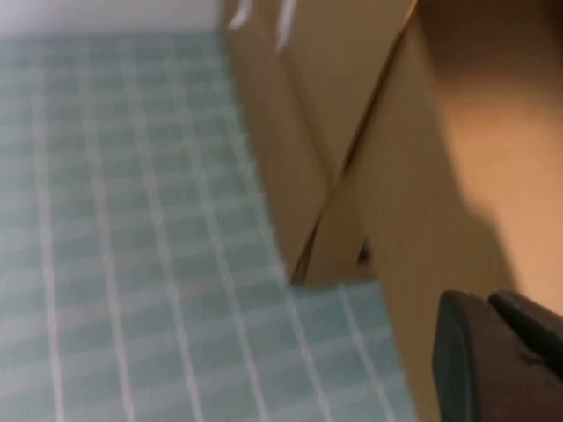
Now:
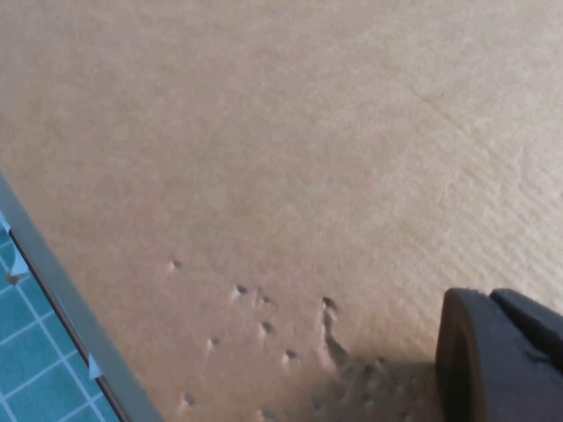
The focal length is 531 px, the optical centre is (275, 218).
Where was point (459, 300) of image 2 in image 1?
on the gripper
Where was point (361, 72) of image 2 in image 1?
out of view
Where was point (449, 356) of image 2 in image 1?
on the gripper
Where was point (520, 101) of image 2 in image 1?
out of view
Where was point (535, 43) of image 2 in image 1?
out of view
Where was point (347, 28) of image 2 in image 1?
out of view
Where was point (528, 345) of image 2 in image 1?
on the gripper
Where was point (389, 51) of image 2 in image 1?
out of view
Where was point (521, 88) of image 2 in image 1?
out of view
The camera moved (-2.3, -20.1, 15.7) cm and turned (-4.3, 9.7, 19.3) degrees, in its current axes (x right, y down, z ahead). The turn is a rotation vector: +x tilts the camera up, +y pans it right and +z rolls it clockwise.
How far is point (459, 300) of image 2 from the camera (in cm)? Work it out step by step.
Match in image 1: it moves with the camera, so can't triangulate
Estimated depth ≈ 11.1 cm
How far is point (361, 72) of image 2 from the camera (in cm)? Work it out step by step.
Match in image 1: out of view, so can't triangulate
Estimated depth ≈ 16.6 cm
